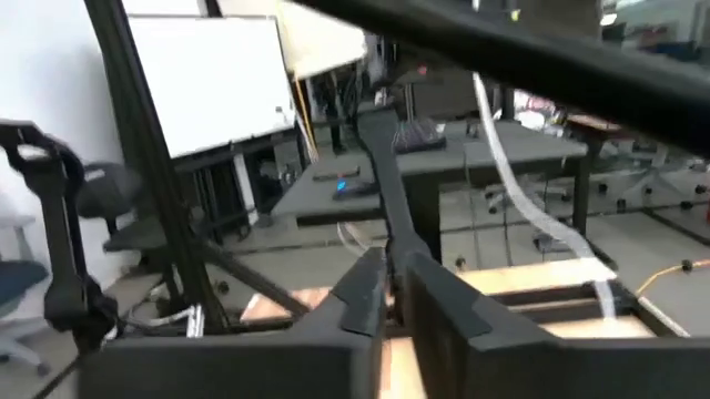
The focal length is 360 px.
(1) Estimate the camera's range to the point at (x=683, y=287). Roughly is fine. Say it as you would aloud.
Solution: one hundred eighty-one centimetres
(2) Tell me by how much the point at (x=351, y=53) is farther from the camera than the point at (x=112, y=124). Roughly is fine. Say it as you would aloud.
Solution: sixty-seven centimetres
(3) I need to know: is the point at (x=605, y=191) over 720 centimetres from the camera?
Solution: no
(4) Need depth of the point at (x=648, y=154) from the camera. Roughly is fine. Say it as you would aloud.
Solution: two hundred seventy-three centimetres
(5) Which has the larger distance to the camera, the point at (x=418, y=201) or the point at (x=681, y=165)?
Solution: the point at (x=681, y=165)
